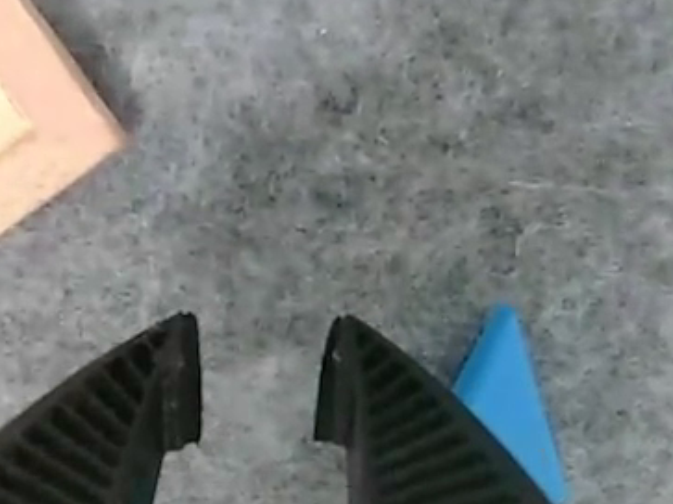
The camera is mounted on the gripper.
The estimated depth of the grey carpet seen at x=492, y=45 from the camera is 14 centimetres.
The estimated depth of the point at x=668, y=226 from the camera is 15 centimetres.
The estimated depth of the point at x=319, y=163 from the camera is 14 centimetres.
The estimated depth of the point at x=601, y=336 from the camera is 16 centimetres.
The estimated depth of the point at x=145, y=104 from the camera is 14 centimetres.
